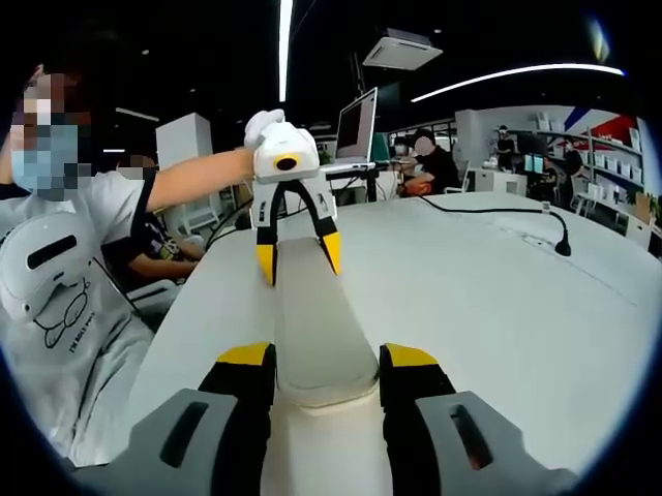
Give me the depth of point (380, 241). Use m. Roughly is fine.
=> Estimated at 0.35 m.
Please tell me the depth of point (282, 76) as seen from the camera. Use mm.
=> I'd estimate 2837 mm.
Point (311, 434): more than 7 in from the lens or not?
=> no
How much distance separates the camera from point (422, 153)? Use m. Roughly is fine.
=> 2.15 m.
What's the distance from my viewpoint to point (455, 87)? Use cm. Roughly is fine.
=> It's roughly 303 cm from the lens.
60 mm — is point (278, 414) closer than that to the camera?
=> no
